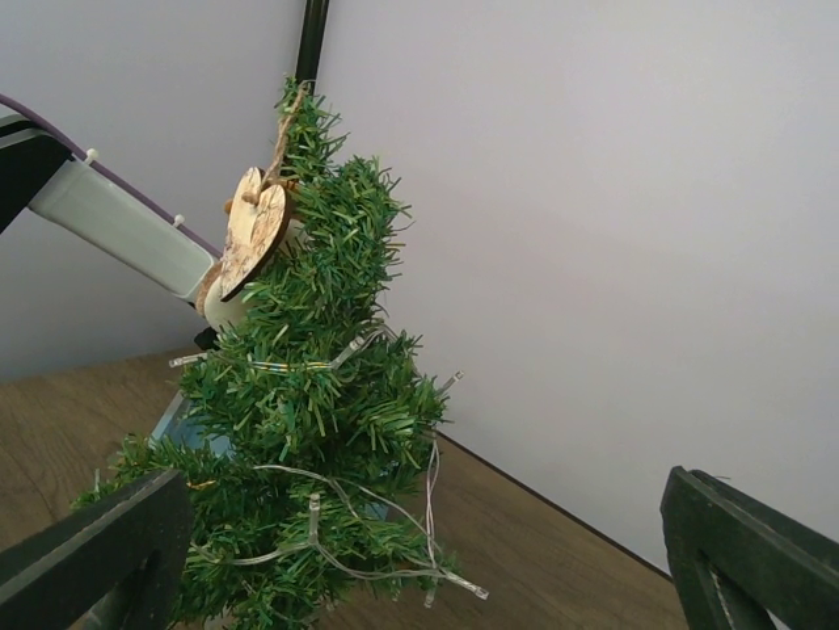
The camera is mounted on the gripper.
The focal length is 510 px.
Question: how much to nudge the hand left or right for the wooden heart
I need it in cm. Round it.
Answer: left: 9 cm

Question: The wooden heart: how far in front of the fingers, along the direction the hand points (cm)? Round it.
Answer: ~20 cm

